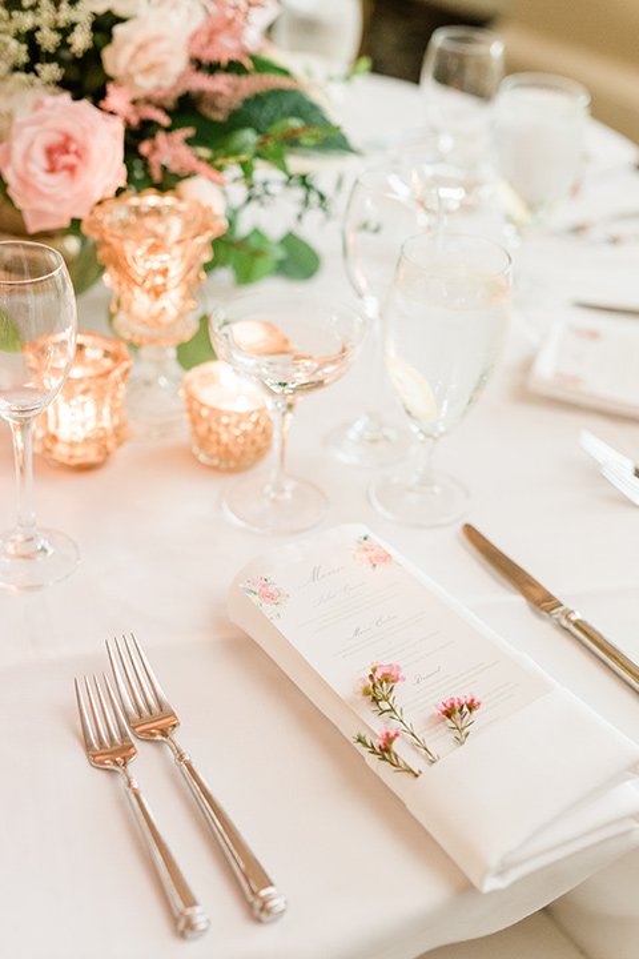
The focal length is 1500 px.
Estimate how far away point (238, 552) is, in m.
0.88
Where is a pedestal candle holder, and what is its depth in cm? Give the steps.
Location: (155, 292)
Opposite edges: (152, 191), (157, 433)
Size in the image = √((157 - 152)² + (433 - 191)²) = 242 px
Actual size ≈ 15.8 cm
Distance = focal length × actual size / size in the image = 1500 × 15.8 / 242 = 97.9 cm
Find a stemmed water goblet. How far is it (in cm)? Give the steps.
Location: (370, 277)
Opposite edges: (362, 464), (392, 163)
Size in the image = √((392 - 362)² + (464 - 163)²) = 302 px
Actual size ≈ 19.3 cm
Distance = focal length × actual size / size in the image = 1500 × 19.3 / 302 = 95.9 cm
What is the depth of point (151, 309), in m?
0.97
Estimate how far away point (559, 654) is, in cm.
81.4
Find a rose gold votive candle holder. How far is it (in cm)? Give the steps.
Location: (88, 405)
Opposite edges: (68, 465), (111, 338)
Size in the image = √((111 - 68)² + (465 - 338)²) = 134 px
Actual size ≈ 8.2 cm
Distance = focal length × actual size / size in the image = 1500 × 8.2 / 134 = 91.8 cm
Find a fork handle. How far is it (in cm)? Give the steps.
Location: (234, 847)
Opposite edges: (176, 747), (276, 918)
Size in the image = √((276 - 176)² + (918 - 747)²) = 198 px
Actual size ≈ 9.0 cm
Distance = focal length × actual size / size in the image = 1500 × 9.0 / 198 = 68.2 cm
